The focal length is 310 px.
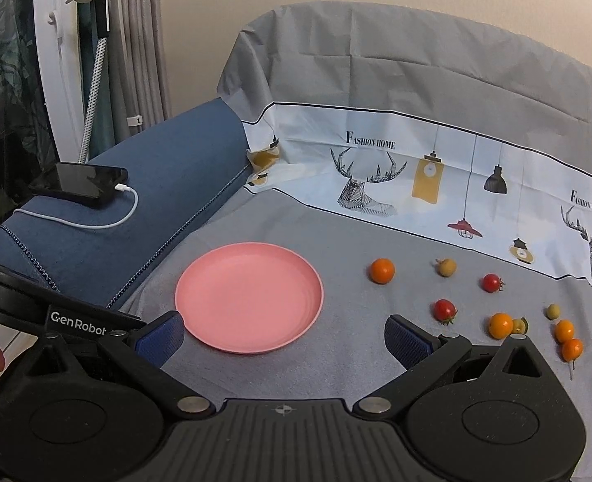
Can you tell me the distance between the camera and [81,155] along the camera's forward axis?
2.210 ft

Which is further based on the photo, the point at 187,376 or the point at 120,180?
the point at 120,180

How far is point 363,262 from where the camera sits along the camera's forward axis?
1.643 ft

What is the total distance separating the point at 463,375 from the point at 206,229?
0.483m

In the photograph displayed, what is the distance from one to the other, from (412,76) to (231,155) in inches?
17.15

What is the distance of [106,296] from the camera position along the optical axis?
343mm

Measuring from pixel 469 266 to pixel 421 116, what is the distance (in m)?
0.344

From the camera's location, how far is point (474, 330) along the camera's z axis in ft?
1.259

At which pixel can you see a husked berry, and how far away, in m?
[518,325], 0.363 m

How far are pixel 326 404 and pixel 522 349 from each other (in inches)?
2.57

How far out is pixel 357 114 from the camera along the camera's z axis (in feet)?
2.161

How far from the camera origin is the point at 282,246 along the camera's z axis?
521 millimetres

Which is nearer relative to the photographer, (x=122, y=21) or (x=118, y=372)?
(x=118, y=372)

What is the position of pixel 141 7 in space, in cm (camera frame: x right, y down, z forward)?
(-50.4, -77.6, 70.4)

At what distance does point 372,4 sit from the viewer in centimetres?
55.5

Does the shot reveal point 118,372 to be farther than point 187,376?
No

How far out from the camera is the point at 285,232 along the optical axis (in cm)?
55.1

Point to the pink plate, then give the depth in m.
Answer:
(248,296), 0.424 m

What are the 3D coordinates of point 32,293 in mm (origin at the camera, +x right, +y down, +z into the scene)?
(-102, 20, 86)
